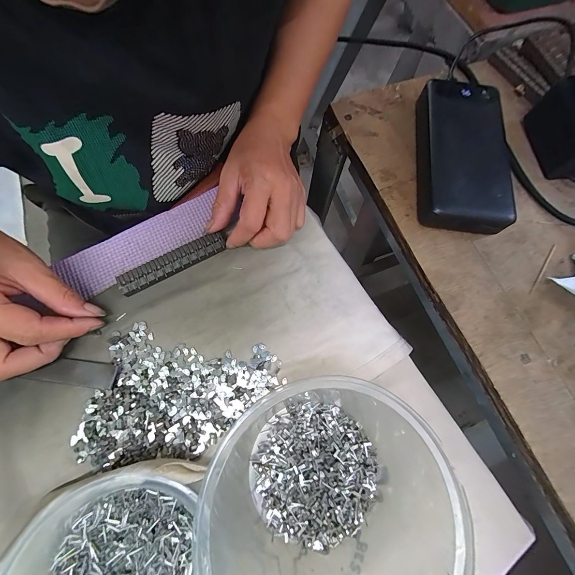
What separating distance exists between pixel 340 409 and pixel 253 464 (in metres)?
0.080

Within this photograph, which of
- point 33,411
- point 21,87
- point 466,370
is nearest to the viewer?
point 21,87

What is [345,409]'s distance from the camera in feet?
0.743

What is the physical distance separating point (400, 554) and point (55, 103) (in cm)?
40.1

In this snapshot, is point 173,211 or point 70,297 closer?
point 70,297

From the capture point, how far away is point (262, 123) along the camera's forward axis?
24.5cm

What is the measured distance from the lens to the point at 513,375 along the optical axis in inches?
8.22

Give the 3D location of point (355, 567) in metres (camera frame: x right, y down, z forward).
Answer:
(0.049, 0.204, 0.202)

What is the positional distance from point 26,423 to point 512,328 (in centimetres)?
37.6

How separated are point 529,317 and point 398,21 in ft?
7.040

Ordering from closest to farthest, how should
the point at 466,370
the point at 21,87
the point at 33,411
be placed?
the point at 21,87 → the point at 33,411 → the point at 466,370

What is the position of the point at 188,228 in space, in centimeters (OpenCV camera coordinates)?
(-9.7, -5.8, 26.3)

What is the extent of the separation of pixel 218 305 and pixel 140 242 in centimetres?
10.0

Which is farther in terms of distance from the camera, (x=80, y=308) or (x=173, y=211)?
(x=173, y=211)

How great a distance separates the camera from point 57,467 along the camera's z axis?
19.4cm

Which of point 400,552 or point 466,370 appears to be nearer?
point 400,552

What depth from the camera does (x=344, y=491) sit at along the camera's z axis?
0.204 metres

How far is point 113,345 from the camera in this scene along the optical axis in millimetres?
222

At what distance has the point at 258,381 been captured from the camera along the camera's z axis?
0.222 metres

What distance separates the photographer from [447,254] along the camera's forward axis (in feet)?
0.770

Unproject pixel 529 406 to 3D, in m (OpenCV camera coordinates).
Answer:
(0.179, 0.089, 0.204)

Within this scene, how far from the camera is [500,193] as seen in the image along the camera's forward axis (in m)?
0.228

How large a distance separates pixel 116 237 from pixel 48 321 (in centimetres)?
10.0
